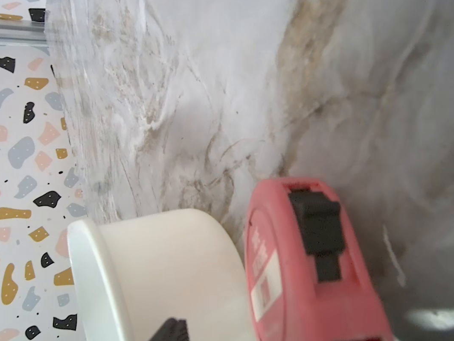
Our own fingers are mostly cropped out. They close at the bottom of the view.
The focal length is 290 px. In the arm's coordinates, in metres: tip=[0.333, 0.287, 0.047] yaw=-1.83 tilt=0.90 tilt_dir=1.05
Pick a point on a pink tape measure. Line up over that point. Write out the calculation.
Pink tape measure: pixel (309, 290)
Where the gripper would land: (326, 292)
Gap right in the image: about 0.021 m, ignoring height (the point only appears left of the landing spot because of the viewpoint)
Gap up in the image: about 0.029 m
Image right, in the arm's axes = (cos(yaw), sin(yaw)) = (cos(-1.83), sin(-1.83)) = (-0.256, -0.967)
Image up, in the arm's axes = (-sin(yaw), cos(yaw)) = (0.967, -0.256)
Move = gap right * image right + gap up * image up = 0.021 * (-0.256, -0.967) + 0.029 * (0.967, -0.256) = (0.023, -0.028) m
Goal = tip + move = (0.333, 0.287) + (0.023, -0.028) = (0.356, 0.259) m
Length of the move = sqrt(0.023^2 + (-0.028)^2) = 0.036 m
Lined up before the move (within 0.02 m)? 0.036 >= 0.02, so no
